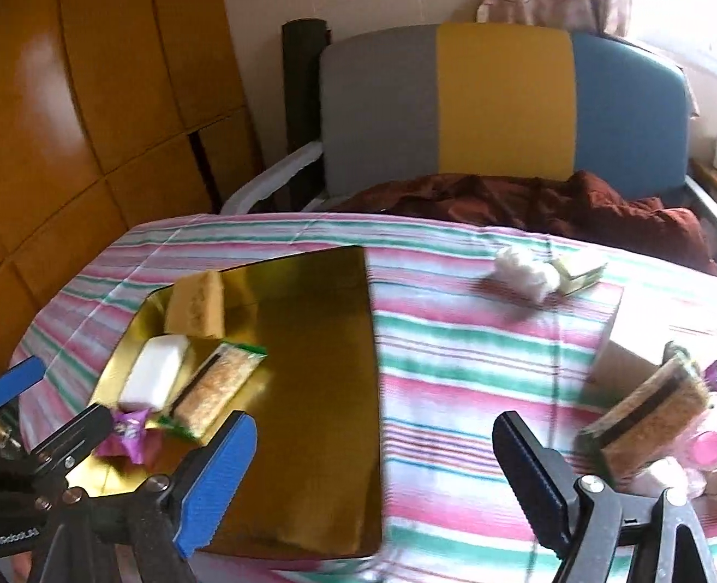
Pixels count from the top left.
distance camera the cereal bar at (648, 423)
15.5cm.

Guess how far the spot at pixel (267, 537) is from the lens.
18.0cm.

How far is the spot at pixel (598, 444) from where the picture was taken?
17.6cm.

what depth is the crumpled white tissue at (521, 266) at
30.4cm.

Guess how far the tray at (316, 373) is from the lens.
29.1cm.

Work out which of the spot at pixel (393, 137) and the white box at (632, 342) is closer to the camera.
The white box at (632, 342).

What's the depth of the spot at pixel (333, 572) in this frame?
14.9cm.

